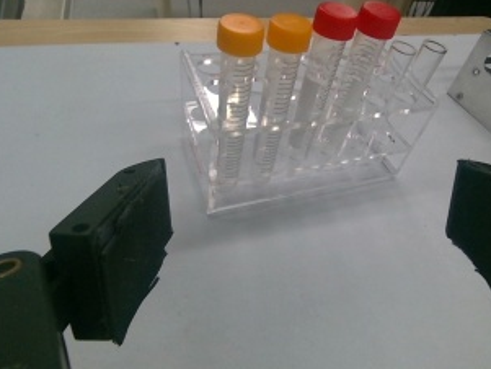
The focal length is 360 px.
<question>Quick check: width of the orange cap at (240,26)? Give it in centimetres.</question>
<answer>2.0</answer>
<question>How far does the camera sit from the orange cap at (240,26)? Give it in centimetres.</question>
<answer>15.6</answer>
